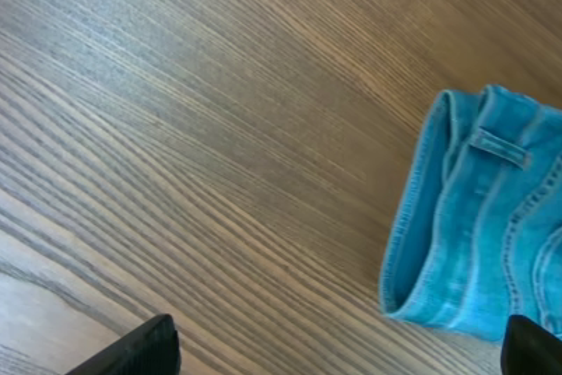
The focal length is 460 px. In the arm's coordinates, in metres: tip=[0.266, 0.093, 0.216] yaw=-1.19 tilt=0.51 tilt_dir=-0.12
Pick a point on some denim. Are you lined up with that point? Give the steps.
Denim: pixel (526, 220)
Going straight down, the gripper lands at: (258, 221)
Offset right in the image ≈ 0.173 m
Offset up in the image ≈ 0.003 m
Image right, in the arm's axes = (cos(yaw), sin(yaw)) = (cos(-1.19), sin(-1.19)) = (0.372, -0.928)
Image up, in the arm's axes = (-sin(yaw), cos(yaw)) = (0.928, 0.372)
Move = offset right × image right + offset up × image up = 0.173 × (0.372, -0.928) + 0.003 × (0.928, 0.372) = (0.067, -0.159) m
Goal = tip + move = (0.266, 0.093) + (0.067, -0.159) = (0.333, -0.066) m
Length of the move = √(0.067² + (-0.159)²) = 0.173 m
Lined up (within 0.02 m)? 0.173 ≥ 0.02, so no
